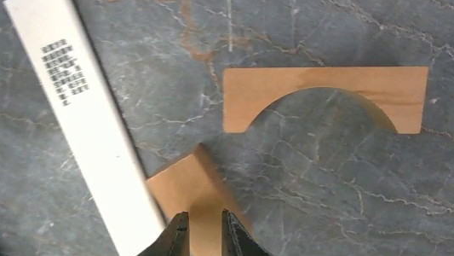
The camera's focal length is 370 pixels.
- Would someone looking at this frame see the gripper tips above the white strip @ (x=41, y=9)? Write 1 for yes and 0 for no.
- 0.
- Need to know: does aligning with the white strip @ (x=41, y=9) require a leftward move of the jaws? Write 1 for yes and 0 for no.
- 1
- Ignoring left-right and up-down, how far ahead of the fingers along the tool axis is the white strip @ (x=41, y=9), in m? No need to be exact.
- Close to 0.08 metres.
